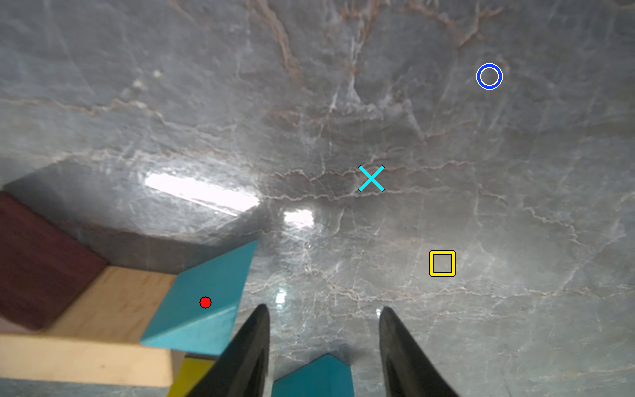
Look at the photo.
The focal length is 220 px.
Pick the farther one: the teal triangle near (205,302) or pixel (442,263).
Pixel (442,263)
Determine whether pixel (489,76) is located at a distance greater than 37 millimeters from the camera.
Yep
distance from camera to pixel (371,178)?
Roughly 89 millimeters
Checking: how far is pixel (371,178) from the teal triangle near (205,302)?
Roughly 75 millimeters
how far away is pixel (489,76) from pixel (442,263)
Roughly 79 millimeters
